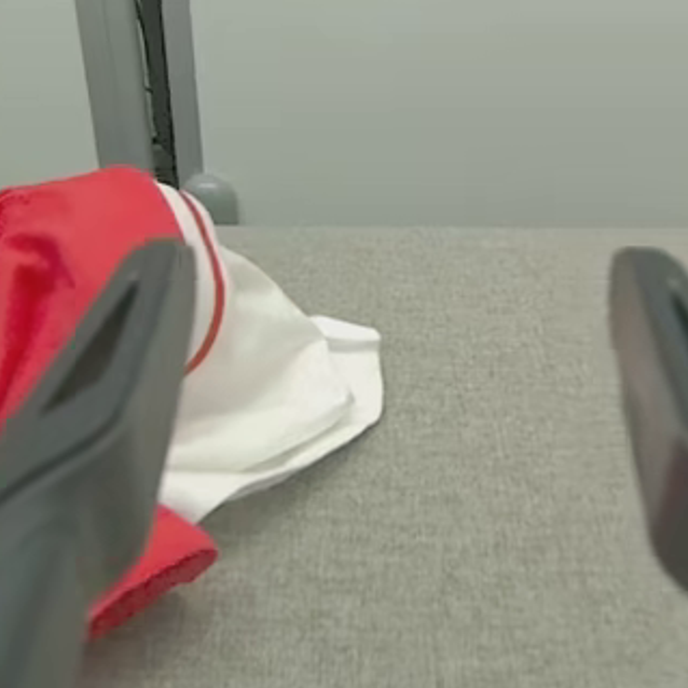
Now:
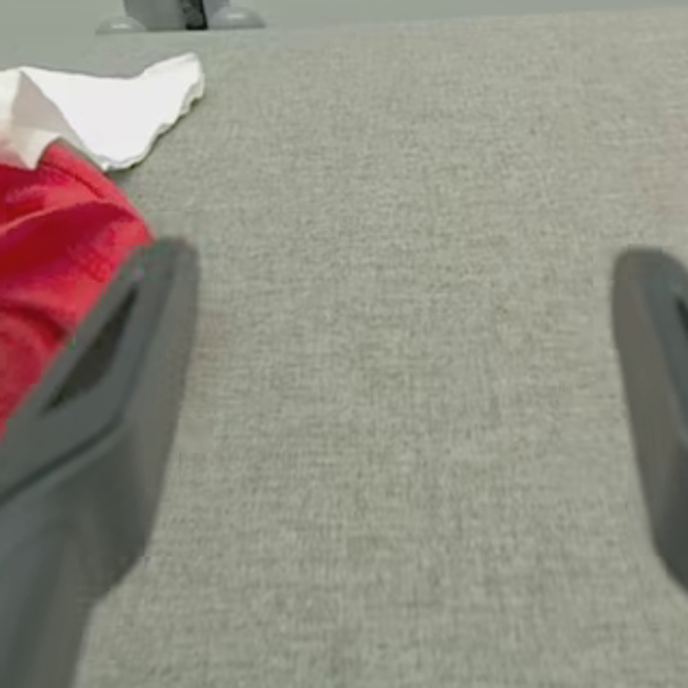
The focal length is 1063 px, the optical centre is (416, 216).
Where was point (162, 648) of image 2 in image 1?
out of view
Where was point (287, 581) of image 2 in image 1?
out of view
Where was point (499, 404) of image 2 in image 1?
[442, 687]
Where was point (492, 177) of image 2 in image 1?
[449, 424]
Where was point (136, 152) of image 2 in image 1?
hidden
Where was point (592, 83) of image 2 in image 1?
[549, 320]
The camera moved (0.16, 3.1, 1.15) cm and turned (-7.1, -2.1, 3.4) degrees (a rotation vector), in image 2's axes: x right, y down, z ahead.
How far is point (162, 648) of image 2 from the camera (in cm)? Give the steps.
Same point in image 1: out of view, so can't triangulate
Estimated depth: about 17.8 cm
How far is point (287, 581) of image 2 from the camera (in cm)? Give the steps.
Same point in image 1: out of view, so can't triangulate
Estimated depth: about 18.7 cm
